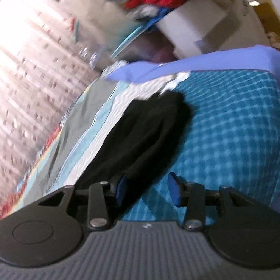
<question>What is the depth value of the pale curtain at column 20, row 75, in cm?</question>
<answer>That's 103.2 cm.</answer>
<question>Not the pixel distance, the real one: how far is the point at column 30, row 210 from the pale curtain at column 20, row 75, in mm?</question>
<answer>Roughly 1533 mm in a straight line.</answer>
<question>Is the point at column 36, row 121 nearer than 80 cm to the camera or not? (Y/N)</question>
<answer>N</answer>
